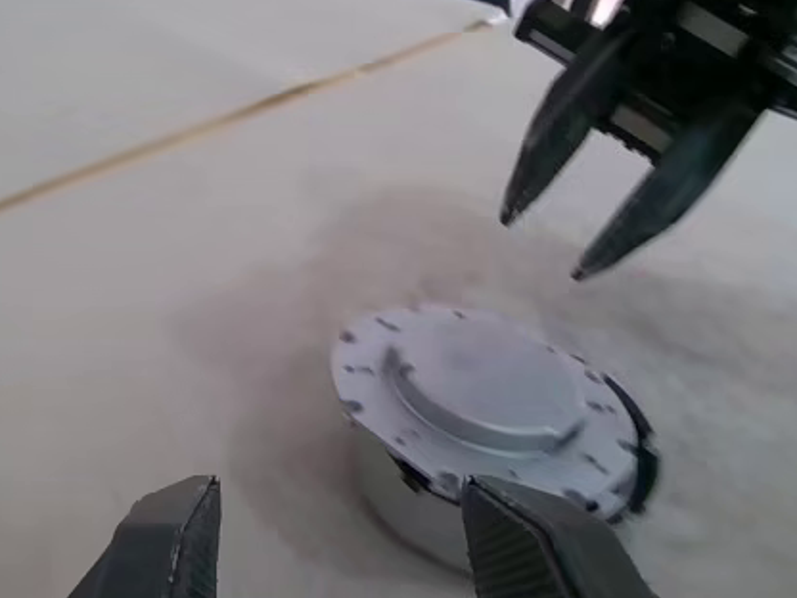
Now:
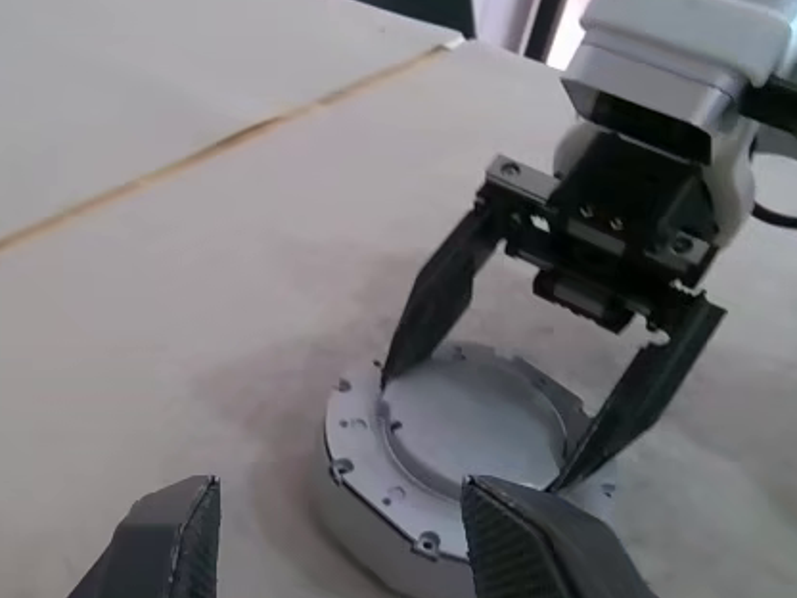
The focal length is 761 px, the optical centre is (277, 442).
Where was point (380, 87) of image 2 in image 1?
[418, 58]
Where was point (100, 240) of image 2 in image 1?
[127, 190]
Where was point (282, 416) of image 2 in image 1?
[304, 368]
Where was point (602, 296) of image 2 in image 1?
moved
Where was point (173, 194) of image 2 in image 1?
[203, 150]
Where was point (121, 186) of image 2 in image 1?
[151, 141]
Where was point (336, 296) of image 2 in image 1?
[364, 254]
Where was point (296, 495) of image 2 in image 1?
[314, 444]
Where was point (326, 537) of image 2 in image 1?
[344, 487]
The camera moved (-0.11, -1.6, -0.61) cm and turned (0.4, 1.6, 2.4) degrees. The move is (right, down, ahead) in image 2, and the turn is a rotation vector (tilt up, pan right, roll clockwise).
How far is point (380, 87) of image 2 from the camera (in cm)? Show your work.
Match in image 1: (418, 58)
Lens distortion: too large to triangulate
Estimated depth ~ 53.4 cm
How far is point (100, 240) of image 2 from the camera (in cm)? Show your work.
Match in image 1: (127, 190)
Lens distortion: small
Corrected for the turn = (127, 190) rotated by (-0.4, -1.6, -2.4) degrees = (95, 201)
Parallax in y = 201 - 240 = -39 px
Pixels from centre = 201 - 442 = -241 px
Depth = (focal length * move down - pixels from centre * move ahead) / parallax = (761 * (-1.6) - (-241) * (-0.61)) / (-39) = (-1217.6 - 147.01) / (-39) = -1364.61 / (-39) = 35.0 cm
